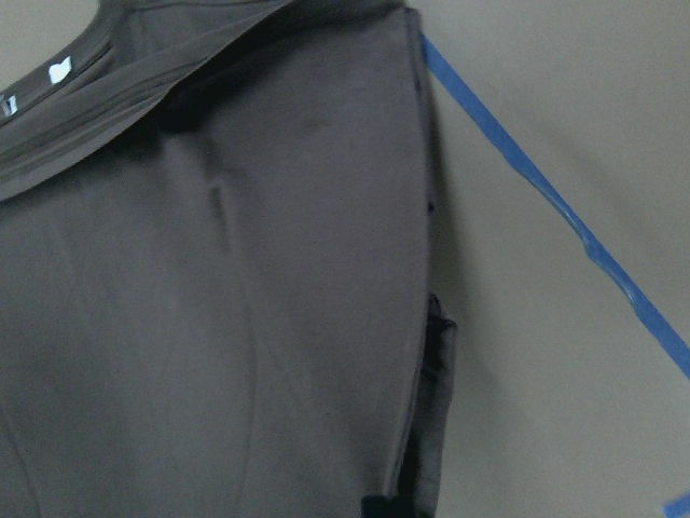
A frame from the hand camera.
lens-to-spot at (463, 498) distance (centimeters):
32.7
the spot at (662, 139) distance from viewpoint (centimeters):
26.3
the spot at (643, 228) z distance from camera (centimeters):
27.3
the spot at (465, 381) range from camera (centimeters):
31.2
